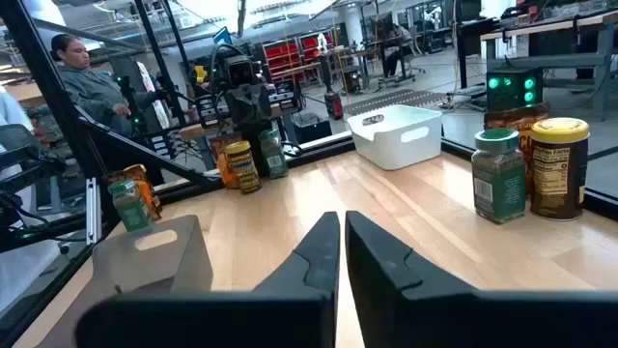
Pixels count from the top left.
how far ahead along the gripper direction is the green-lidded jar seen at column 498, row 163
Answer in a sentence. The axial distance from the jaws to the green-lidded jar seen at column 498, row 163 is 236 mm.
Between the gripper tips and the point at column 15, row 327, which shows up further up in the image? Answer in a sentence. The gripper tips are further up in the image.
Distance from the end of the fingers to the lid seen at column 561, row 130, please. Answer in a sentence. From the end effector fingertips to the lid seen at column 561, row 130 it is 341 mm.
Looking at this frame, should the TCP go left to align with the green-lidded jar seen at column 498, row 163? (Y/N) N
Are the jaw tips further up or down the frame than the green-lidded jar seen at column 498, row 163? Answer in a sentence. The jaw tips are further down in the frame.
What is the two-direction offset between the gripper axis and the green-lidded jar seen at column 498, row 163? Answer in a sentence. To line the gripper up with the green-lidded jar seen at column 498, row 163 in its own frame, it should move 204 mm right and 58 mm down.
